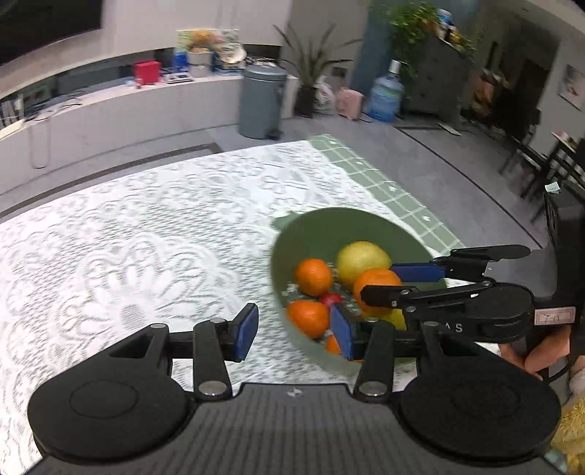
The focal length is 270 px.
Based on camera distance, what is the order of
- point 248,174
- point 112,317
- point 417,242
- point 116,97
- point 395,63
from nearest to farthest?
point 112,317 → point 417,242 → point 248,174 → point 116,97 → point 395,63

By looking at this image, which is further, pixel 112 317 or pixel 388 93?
pixel 388 93

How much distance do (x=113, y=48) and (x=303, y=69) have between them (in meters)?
1.268

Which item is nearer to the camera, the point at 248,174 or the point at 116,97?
the point at 248,174

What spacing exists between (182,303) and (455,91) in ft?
11.792

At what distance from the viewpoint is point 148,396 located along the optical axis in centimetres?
5.0

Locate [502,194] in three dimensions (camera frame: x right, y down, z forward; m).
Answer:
(1.754, -0.422, 1.782)

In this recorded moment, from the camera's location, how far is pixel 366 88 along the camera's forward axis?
7.249 ft

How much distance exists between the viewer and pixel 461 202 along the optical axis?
1.471 m

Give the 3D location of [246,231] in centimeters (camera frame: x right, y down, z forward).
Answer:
(-6.8, -1.8, 38.4)

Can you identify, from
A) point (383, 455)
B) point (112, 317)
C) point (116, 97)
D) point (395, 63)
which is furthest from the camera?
point (395, 63)

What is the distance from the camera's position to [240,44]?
134.8 centimetres

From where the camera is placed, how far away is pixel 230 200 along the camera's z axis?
0.426m

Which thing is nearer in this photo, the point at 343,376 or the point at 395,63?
the point at 343,376

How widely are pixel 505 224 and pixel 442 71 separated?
5.989 feet

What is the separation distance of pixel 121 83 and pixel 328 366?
1.754 meters

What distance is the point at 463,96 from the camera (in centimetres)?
307.1

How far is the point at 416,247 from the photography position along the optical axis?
1.021ft

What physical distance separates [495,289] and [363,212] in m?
0.201

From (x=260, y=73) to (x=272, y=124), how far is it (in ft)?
1.055

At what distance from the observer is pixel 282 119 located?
1.751m

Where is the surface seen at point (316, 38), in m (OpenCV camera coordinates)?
(0.162, -1.523, 1.595)

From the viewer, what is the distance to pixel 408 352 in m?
0.091
